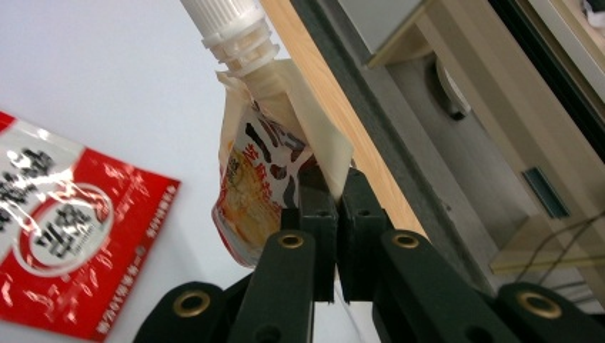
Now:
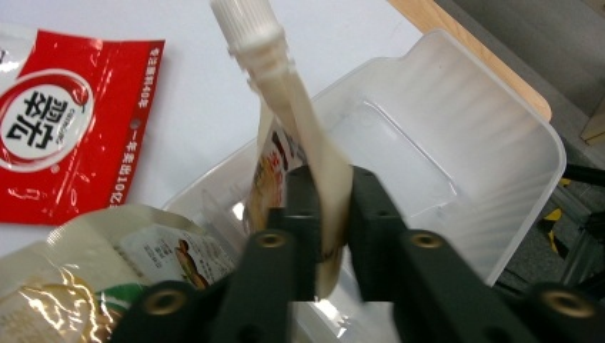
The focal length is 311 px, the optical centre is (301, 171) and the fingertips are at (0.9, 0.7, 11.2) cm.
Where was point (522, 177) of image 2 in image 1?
out of view
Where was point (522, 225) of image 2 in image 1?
out of view
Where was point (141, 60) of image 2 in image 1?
[158, 193]
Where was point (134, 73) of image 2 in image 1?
[150, 203]
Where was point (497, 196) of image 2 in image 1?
out of view
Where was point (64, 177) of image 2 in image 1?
[70, 287]
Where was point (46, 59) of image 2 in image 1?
[84, 174]
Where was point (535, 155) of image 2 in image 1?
out of view
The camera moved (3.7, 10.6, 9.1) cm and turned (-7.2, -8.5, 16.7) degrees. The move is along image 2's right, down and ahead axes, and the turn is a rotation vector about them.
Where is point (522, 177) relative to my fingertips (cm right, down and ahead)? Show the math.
In image 1: out of view, so can't triangulate
Estimated depth ≈ 21.8 cm
Right of the camera ≈ 15.7 cm
Down from the camera ≈ 0.5 cm
Offset = (right, down, depth) − fingertips = (15.7, 0.5, 21.8) − (0.9, 0.7, 11.2) = (14.8, -0.2, 10.6) cm
If I closed now, would that point be between the fingertips? no
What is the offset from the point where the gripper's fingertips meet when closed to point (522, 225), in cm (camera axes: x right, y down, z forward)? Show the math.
In image 1: out of view, so can't triangulate
Estimated depth ≈ 17.2 cm
Right of the camera ≈ 12.4 cm
Down from the camera ≈ 3.0 cm
Offset = (right, down, depth) − fingertips = (12.4, 3.0, 17.2) − (0.9, 0.7, 11.2) = (11.5, 2.3, 6.0) cm
If I closed now, would that point be between the fingertips? no
